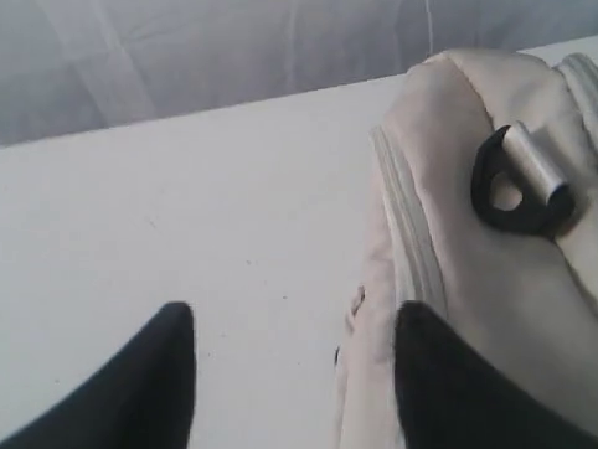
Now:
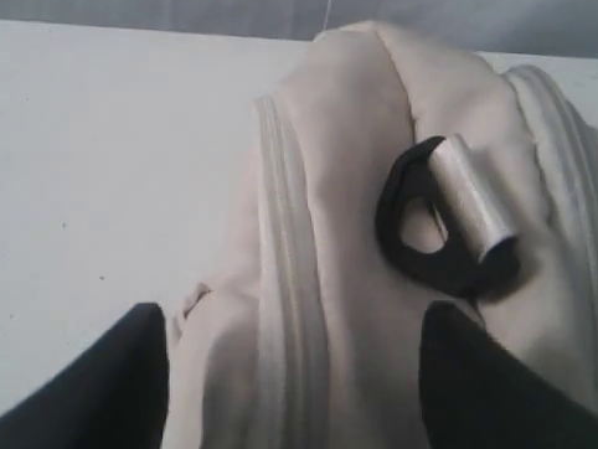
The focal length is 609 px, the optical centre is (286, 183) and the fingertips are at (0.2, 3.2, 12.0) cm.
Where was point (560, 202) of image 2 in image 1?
out of view
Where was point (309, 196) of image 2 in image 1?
[417, 188]
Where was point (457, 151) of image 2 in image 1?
[519, 133]
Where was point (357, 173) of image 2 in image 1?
[450, 165]
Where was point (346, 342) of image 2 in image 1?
[455, 274]
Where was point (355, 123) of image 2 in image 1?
[443, 130]
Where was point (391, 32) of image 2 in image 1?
[461, 56]
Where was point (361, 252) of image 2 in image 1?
[461, 217]
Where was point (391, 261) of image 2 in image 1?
[485, 221]
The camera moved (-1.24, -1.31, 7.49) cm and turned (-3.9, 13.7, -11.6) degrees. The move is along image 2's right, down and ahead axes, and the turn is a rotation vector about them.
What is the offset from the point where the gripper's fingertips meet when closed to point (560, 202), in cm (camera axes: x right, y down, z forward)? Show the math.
Match in image 1: out of view, so can't triangulate
Depth by eye ≈ 16.4 cm
Right of the camera = (x − centre x) × depth / focal length = (560 − 286) × 16.4 / 609 = 7.4 cm
Down from the camera = (y − centre y) × depth / focal length = (202 − 183) × 16.4 / 609 = 0.5 cm
Offset = (right, down, depth) − fingertips = (7.4, 0.5, 16.4) − (0.2, 3.2, 12.0) = (7.2, -2.7, 4.4) cm
Between the fingers? no
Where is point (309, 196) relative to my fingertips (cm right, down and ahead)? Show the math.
Match in image 1: (417, 188)
Lens distortion: small
Without the rotation = (417, 188) rotated by (3.9, -13.7, 11.6) degrees = (271, 158)
Disparity in x = 271 − 309 = -38 px
Pixels from centre = 271 − 286 = -15 px
Depth = (focal length × move right − pixels from centre × move ahead) / disparity = (609 × (-1.24) − (-15) × 7.49) / (-38) = (-755.16 − (-112.35)) / (-38) = -642.81 / (-38) = 16.9 cm
Right of the camera = (x − centre x) × depth / focal length = (309 − 286) × 16.9 / 609 = 0.6 cm
Down from the camera = (y − centre y) × depth / focal length = (196 − 183) × 16.9 / 609 = 0.4 cm
Offset = (right, down, depth) − fingertips = (0.6, 0.4, 16.9) − (0.2, 3.2, 12.0) = (0.4, -2.8, 4.9) cm
Between the fingers? no
